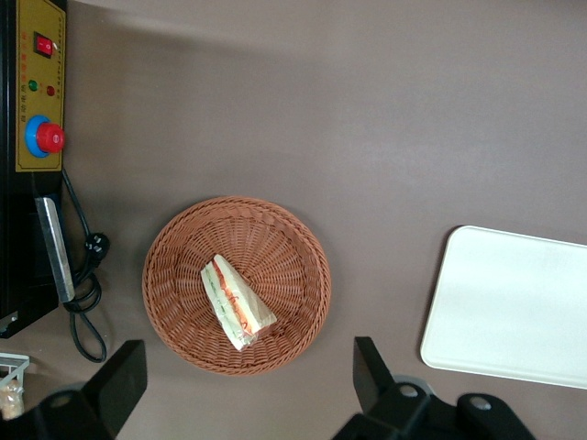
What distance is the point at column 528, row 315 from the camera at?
64 cm
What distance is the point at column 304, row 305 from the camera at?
60 cm
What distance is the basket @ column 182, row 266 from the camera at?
59 cm
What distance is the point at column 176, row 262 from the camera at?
59 cm
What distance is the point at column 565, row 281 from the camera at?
63 cm
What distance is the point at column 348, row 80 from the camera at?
56 cm
